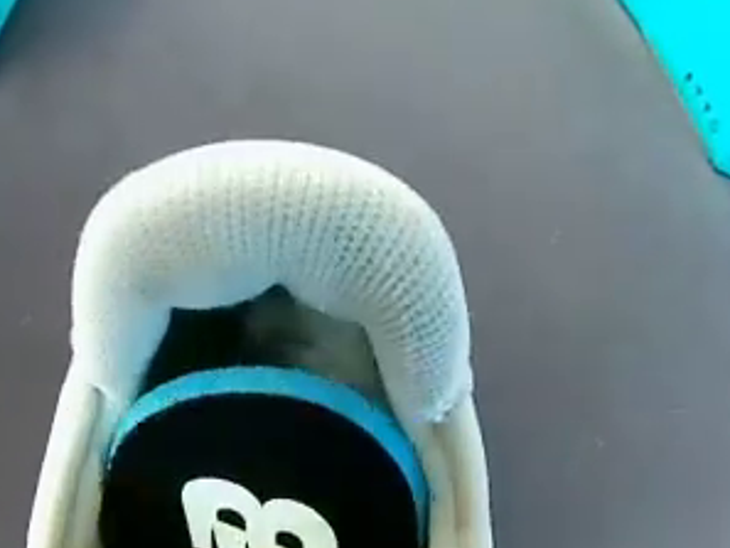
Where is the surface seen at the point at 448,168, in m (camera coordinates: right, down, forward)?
(0.035, -0.044, 0.210)

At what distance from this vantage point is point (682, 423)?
190 millimetres

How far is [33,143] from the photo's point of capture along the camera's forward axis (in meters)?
0.18

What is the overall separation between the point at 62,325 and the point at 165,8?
172 millimetres

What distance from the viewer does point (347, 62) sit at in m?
0.23

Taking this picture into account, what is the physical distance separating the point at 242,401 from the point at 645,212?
0.753ft

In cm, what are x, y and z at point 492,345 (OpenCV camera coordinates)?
(4.6, 2.3, 18.1)

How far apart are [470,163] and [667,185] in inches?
5.02

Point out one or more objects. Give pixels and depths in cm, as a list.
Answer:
- insole (266, 507): 8.8 cm

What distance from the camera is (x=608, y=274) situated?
0.687 feet

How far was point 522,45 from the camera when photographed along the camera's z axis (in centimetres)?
26.7

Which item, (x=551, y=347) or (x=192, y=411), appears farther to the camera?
(x=551, y=347)

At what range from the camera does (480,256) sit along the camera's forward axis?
0.640 ft

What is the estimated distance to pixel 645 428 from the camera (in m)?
0.18

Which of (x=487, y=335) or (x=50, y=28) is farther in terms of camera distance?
(x=50, y=28)

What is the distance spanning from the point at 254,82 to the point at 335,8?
0.07 m

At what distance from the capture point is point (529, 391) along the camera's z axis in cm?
17.7

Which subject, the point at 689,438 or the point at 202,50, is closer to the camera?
the point at 689,438
